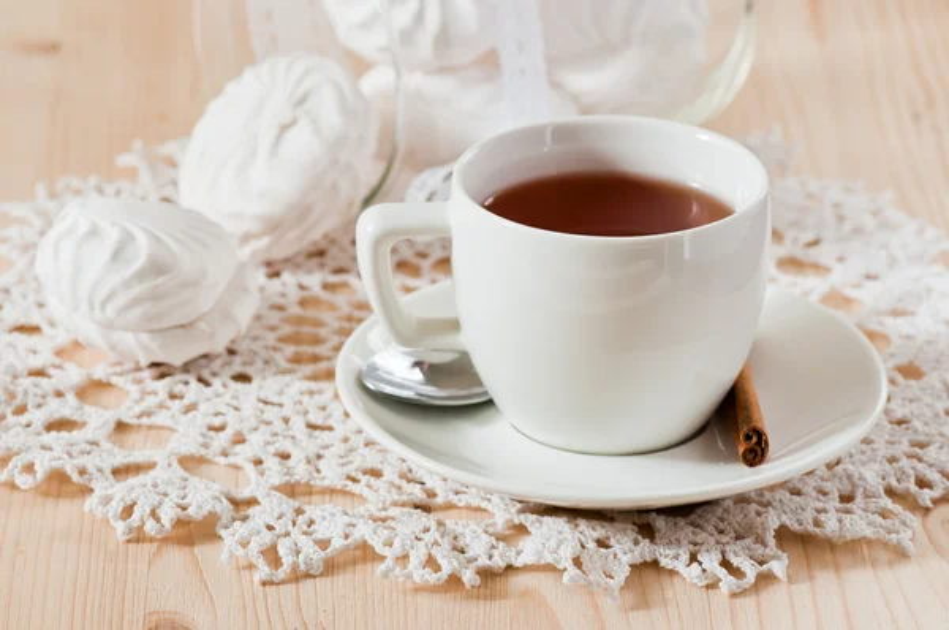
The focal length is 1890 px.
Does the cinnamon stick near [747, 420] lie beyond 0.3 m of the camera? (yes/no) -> yes
